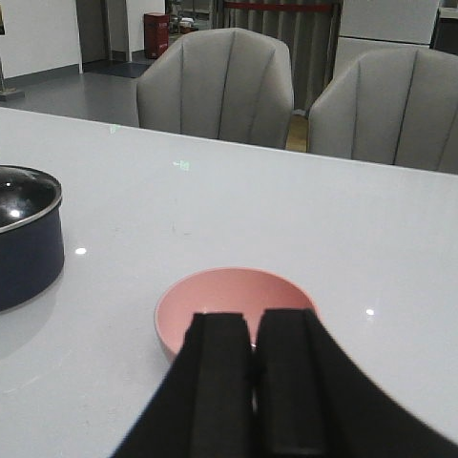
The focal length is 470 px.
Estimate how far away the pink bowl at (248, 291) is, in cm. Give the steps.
Actual size ≈ 13.2 cm
Opposite edges: (155, 321), (304, 291)
Size in the image = sqrt((304 - 155)^2 + (321 - 291)^2) = 152 px
Distance from the camera = focal length * actual size / size in the image = 470 * 13.2 / 152 = 40.8 cm
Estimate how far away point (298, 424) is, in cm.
7.5
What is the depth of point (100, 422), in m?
0.356
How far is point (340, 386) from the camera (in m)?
0.082
